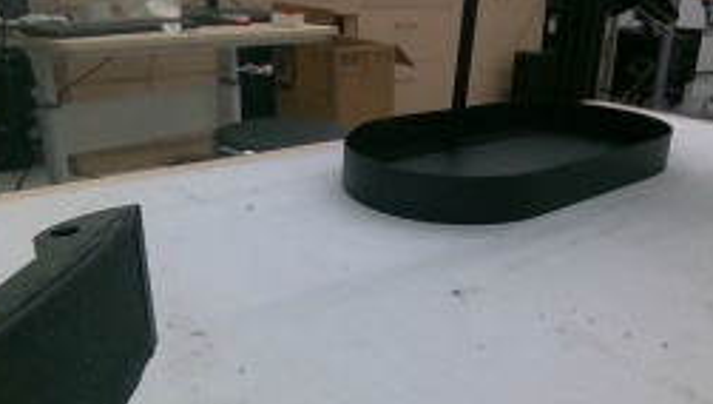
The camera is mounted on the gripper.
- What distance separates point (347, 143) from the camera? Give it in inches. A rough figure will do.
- 17in
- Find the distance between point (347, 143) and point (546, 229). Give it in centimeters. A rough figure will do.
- 15cm
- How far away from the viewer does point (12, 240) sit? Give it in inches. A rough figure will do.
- 13in
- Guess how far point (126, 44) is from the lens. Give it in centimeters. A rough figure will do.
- 139cm
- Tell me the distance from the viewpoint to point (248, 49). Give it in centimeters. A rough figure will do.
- 243cm
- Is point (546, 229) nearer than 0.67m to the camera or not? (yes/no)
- yes
